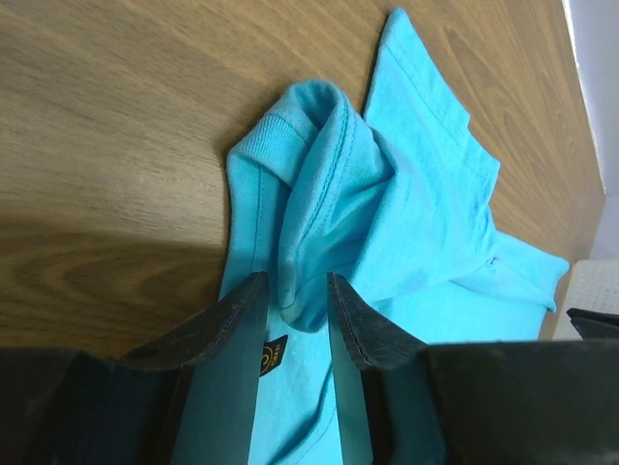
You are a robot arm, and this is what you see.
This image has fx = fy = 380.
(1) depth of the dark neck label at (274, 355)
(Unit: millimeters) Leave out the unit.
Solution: 163
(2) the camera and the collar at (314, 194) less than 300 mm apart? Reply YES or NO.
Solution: YES
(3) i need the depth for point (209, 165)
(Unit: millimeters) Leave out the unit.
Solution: 130
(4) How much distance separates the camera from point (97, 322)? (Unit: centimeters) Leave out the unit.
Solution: 11.5
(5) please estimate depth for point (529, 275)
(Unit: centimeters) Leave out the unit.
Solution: 46.1
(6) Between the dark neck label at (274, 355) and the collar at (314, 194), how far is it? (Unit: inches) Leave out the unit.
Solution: 2.8
